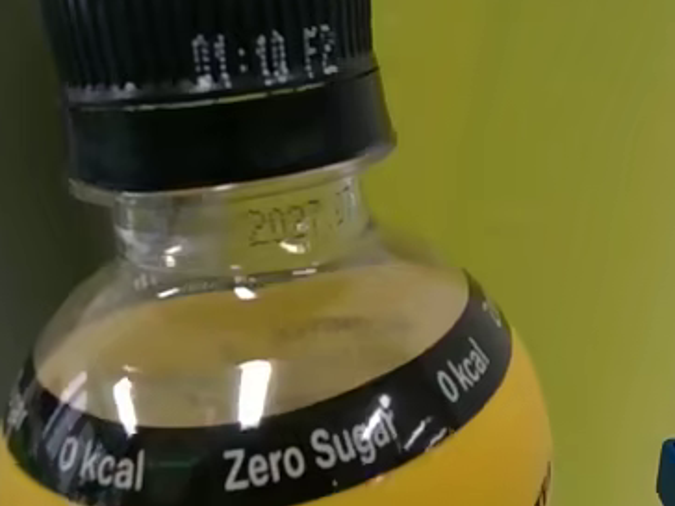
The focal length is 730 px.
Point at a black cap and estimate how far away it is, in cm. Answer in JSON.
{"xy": [216, 43], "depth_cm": 5.7}
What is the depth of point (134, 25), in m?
0.056
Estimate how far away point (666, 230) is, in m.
0.204
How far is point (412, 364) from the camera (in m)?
0.066
